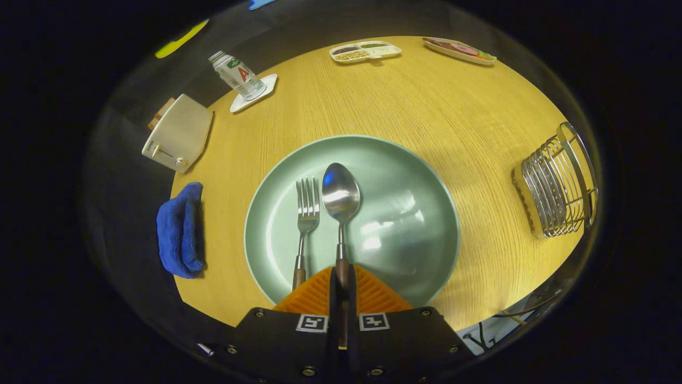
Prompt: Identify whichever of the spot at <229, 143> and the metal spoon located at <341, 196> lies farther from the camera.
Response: The spot at <229, 143>.

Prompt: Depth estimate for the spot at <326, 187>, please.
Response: Roughly 6.4 inches.

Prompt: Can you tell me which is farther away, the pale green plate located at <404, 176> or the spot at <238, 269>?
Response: The spot at <238, 269>.

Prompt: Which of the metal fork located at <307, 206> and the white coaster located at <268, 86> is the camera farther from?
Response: The white coaster.

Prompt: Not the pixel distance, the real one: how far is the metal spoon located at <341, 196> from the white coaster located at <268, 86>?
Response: Roughly 15.1 inches.

